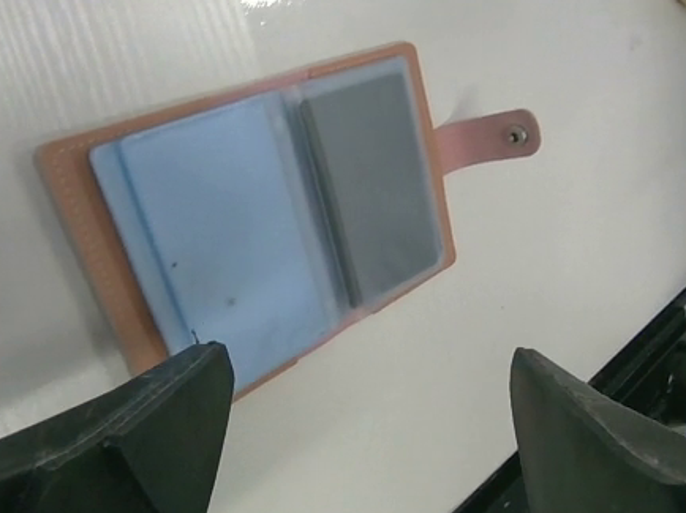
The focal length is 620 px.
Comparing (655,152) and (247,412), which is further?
(655,152)

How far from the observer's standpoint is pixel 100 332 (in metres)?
0.20

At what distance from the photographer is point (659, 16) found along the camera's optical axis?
41.1 cm

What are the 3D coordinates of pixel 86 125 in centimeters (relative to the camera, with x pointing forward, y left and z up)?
(19.0, 7.6, 3.9)

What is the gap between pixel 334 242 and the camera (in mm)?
245

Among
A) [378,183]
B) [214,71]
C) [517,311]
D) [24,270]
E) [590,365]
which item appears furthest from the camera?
[590,365]

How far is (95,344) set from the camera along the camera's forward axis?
0.650ft

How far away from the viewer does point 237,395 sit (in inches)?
8.90

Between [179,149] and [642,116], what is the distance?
13.26 inches

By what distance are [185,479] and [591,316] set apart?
1.120 ft

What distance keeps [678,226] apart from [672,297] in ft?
0.19

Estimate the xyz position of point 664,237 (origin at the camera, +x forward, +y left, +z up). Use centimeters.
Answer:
(45.7, -24.6, 1.5)

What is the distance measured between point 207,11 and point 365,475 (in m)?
0.20

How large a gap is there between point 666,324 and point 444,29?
1.080 feet

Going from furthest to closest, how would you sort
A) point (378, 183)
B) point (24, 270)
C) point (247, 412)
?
1. point (378, 183)
2. point (247, 412)
3. point (24, 270)

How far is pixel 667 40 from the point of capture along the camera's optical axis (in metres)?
0.42

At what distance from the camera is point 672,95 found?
17.23 inches

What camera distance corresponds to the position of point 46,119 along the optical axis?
183 mm

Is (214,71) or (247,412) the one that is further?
(247,412)

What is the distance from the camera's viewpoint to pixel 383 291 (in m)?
0.26

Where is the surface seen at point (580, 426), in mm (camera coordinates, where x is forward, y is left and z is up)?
(89, -36, -26)

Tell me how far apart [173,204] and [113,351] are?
5.1cm
